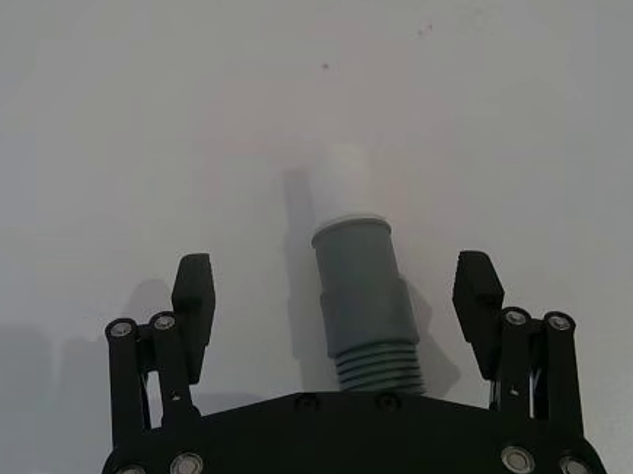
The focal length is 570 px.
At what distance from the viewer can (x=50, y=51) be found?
0.841 feet

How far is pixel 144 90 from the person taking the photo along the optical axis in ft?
0.823

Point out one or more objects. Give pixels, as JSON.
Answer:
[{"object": "smooth grey cuff", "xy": [358, 284]}]

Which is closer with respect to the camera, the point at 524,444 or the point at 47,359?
the point at 524,444

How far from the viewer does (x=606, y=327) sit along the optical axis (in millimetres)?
211

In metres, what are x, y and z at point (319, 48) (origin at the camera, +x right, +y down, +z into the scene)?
(0.001, -0.088, 0.262)

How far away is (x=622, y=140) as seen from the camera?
0.240 m

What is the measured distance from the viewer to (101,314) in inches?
8.53

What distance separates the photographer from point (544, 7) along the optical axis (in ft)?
0.893

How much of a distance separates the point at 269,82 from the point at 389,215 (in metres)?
0.083

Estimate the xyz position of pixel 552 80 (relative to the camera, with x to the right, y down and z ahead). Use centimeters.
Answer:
(10.7, -7.1, 25.4)

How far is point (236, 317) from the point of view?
0.218m

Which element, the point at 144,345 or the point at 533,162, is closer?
the point at 144,345

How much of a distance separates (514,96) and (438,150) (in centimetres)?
4.6

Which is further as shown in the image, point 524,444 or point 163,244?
point 163,244

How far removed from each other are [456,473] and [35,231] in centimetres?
18.8

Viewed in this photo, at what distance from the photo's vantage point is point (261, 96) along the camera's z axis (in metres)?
0.252

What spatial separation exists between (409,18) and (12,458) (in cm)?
24.5
